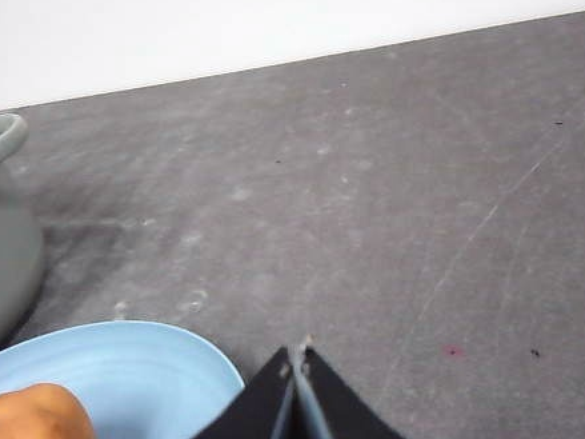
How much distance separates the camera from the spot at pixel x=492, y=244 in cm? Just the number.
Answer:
35.1
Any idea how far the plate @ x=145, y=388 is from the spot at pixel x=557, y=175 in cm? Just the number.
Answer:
29.1
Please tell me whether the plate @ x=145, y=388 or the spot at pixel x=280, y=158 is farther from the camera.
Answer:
spot at pixel x=280, y=158
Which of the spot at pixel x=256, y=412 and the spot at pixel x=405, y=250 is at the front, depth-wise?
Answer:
spot at pixel x=256, y=412
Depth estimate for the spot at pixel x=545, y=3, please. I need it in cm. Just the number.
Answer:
67.2
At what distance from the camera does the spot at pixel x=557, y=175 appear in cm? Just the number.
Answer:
39.9
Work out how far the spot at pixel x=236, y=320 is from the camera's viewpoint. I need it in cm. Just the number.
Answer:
34.6
